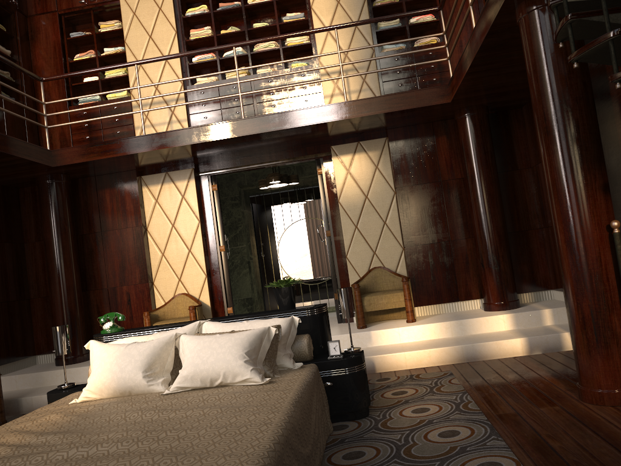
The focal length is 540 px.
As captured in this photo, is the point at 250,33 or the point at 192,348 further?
the point at 250,33

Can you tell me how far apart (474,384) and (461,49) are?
3.61m

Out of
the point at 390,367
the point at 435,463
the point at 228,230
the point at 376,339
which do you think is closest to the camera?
the point at 435,463

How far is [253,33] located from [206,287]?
114 inches

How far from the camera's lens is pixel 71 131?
19.8 ft

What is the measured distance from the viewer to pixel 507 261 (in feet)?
16.4

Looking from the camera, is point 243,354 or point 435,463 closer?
point 435,463

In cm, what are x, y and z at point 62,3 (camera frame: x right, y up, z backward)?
(-282, 260, -611)

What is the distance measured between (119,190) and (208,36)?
1.97m

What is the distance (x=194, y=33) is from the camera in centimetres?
605

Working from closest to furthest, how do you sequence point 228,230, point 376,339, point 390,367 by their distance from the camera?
point 390,367
point 376,339
point 228,230

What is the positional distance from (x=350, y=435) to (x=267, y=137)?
3137mm

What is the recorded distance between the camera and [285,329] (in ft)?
10.2

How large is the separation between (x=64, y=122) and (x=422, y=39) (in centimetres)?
405

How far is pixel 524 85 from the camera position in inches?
182

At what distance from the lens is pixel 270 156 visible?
5855 mm

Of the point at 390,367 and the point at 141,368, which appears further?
the point at 390,367

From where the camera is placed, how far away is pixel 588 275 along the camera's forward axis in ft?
9.19

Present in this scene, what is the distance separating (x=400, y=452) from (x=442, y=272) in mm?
3102

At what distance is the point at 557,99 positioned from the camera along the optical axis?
287cm

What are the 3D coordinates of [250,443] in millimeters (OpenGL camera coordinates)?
(-191, -673, -1723)

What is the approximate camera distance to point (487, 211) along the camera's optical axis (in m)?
5.00

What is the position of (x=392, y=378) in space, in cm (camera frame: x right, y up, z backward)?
(61, -109, -401)
